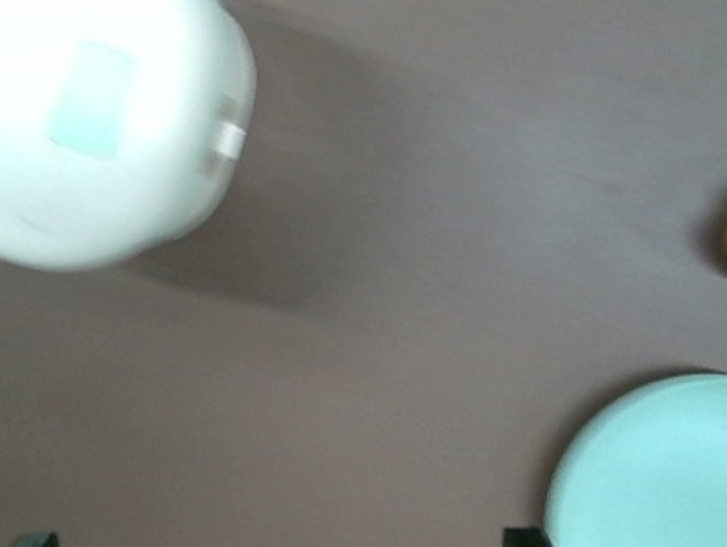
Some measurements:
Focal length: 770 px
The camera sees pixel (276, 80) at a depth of 48 centimetres.
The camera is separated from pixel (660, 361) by 50 centimetres.
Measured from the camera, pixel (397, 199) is 49 centimetres away.
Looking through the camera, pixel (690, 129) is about 49 centimetres away.
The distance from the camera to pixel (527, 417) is 51 centimetres.
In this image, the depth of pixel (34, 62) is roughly 31 centimetres.
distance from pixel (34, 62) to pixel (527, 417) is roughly 36 centimetres
